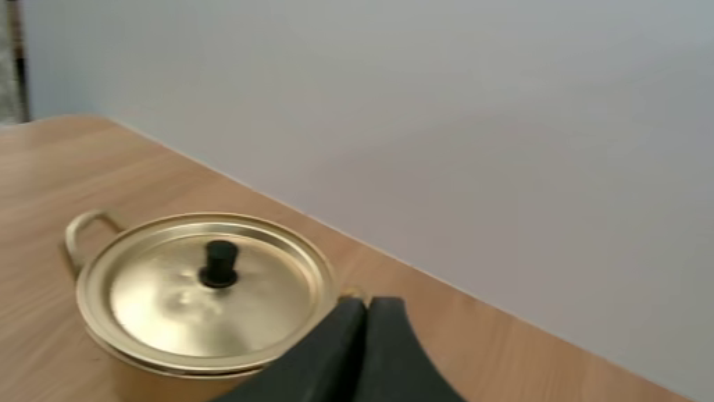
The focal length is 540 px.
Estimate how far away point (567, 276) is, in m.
0.518
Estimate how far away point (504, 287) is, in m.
0.548
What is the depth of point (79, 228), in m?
0.365
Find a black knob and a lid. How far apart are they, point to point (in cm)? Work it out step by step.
Black knob: at (217, 274), depth ≈ 36.3 cm
Lid: at (193, 294), depth ≈ 35.5 cm
Gap in the image plane ≈ 1.7 cm
Depth gap = 36.3 − 35.5 = 0.8 cm
Straight-line distance = √(gap in the image plane² + depth gap²) = √(1.7² + 0.8²) = 1.9 cm
